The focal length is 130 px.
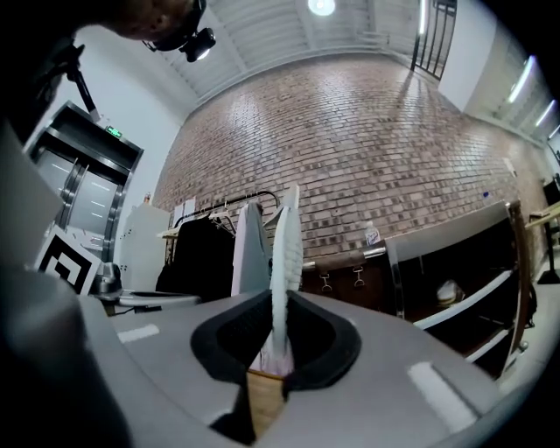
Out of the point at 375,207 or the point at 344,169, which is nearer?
the point at 375,207

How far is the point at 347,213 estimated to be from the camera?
82.9 cm

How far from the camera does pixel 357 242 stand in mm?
761

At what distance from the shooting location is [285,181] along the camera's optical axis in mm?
1042

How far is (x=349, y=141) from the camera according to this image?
967 mm

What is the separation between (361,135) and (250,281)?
1.386m

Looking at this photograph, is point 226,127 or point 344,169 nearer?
point 344,169

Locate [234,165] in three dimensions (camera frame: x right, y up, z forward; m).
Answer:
(-0.500, 0.608, 1.297)

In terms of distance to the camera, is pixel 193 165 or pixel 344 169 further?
pixel 193 165

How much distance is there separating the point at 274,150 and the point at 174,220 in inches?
57.62

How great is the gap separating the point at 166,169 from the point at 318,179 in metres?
2.805

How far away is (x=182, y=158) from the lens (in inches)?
72.06

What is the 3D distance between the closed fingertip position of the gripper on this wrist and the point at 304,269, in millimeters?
342

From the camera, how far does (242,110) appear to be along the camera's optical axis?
65.93 inches

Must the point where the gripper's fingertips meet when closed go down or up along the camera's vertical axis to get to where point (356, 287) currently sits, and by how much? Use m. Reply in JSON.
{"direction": "down", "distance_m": 0.147}

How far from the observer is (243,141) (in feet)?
4.527

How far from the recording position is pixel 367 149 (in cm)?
89.8

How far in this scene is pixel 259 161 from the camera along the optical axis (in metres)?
1.198

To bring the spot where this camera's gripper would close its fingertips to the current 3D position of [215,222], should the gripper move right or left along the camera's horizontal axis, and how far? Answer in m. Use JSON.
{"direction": "left", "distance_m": 0.404}

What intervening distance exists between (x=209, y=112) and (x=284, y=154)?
2.596 metres

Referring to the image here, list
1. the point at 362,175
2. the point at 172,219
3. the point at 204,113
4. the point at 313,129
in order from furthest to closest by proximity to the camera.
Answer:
the point at 204,113, the point at 172,219, the point at 313,129, the point at 362,175

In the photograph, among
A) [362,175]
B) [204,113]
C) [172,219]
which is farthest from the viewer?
[204,113]

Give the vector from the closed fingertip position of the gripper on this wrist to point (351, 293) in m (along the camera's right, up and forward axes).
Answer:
(0.226, -0.168, 0.252)

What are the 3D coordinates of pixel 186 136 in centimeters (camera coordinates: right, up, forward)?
(-200.1, 184.7, 215.2)

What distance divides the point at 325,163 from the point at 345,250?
68.6cm

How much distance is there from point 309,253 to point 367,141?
106.3 centimetres

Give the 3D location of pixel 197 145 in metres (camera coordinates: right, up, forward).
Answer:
(-1.376, 1.271, 1.776)
